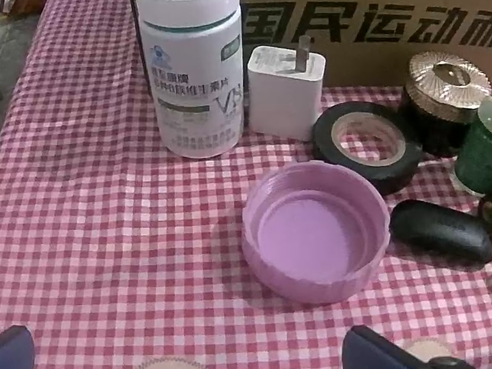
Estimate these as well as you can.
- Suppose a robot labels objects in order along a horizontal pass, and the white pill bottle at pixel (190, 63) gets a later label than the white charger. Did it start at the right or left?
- Right.
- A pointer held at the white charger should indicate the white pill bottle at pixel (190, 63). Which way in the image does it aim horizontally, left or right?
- Left.
